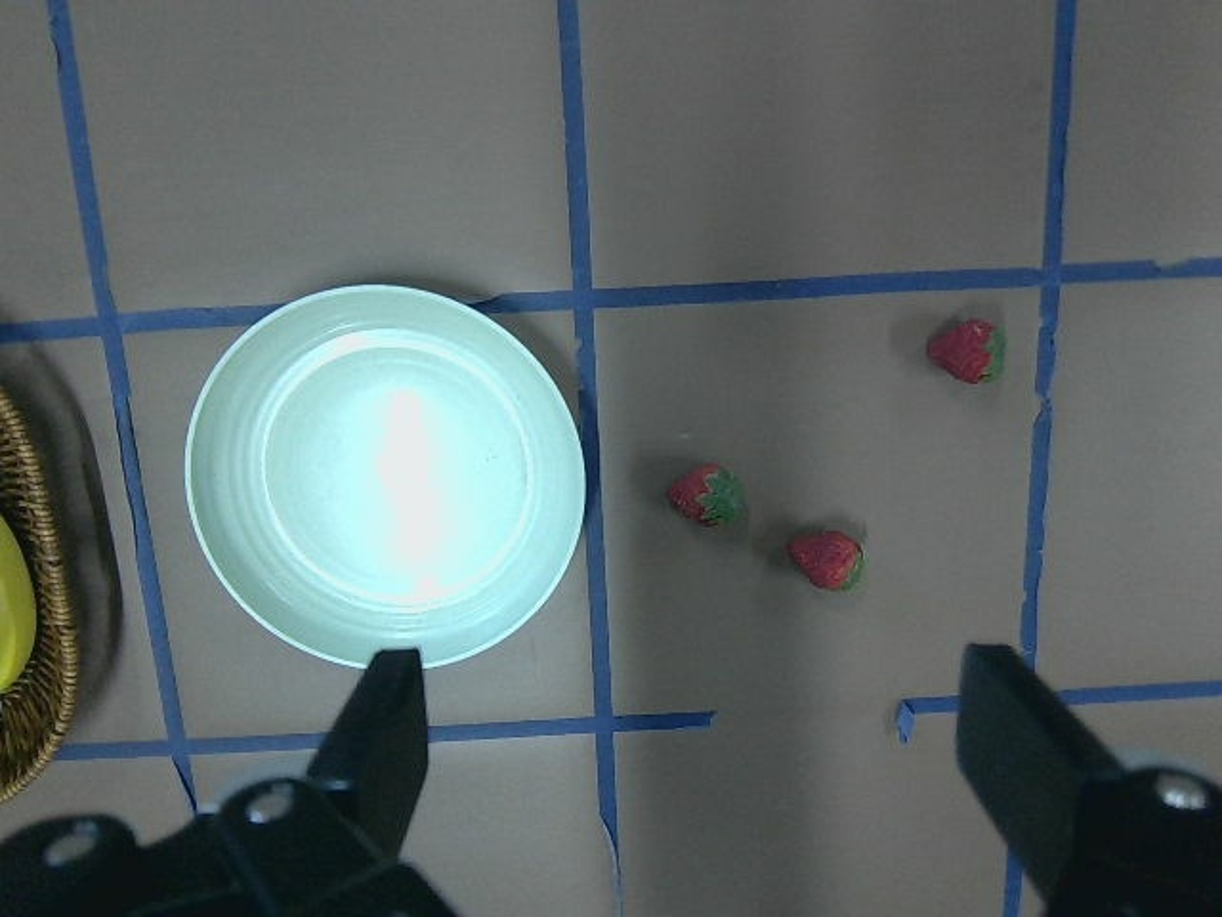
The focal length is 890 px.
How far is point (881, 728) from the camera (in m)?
0.509
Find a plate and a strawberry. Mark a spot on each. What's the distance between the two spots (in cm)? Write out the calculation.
Plate: pixel (388, 472), depth ≈ 46.2 cm
Strawberry: pixel (969, 352), depth ≈ 43.3 cm
Offset across the image ≈ 29.5 cm
Depth offset = 46.2 - 43.3 = 2.9 cm
Straight-line distance = √(offset across the image² + depth offset²) = √(29.5² + 2.9²) = 29.6 cm
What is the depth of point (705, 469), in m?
0.454
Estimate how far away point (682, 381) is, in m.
0.461
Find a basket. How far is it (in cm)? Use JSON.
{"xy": [41, 702], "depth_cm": 46.5}
